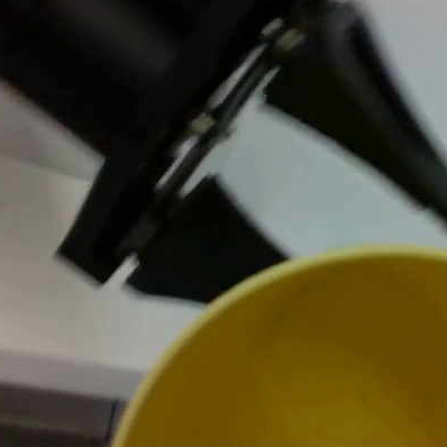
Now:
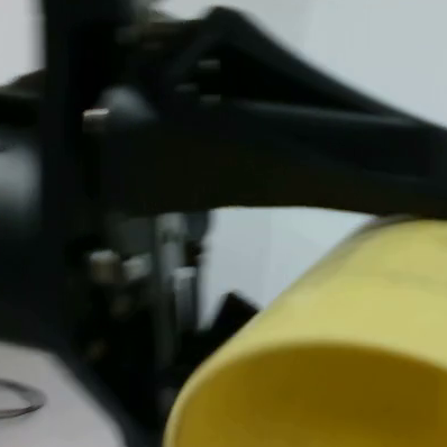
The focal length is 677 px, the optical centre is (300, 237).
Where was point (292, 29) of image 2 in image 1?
out of view
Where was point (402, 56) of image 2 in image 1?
out of view
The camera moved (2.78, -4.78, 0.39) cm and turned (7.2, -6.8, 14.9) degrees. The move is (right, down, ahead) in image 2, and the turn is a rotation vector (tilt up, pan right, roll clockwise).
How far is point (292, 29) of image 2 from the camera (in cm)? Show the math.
Match in image 1: out of view, so can't triangulate
Depth by eye: about 77.6 cm
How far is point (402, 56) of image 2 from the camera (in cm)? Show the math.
Match in image 1: out of view, so can't triangulate
Depth by eye: about 70.4 cm
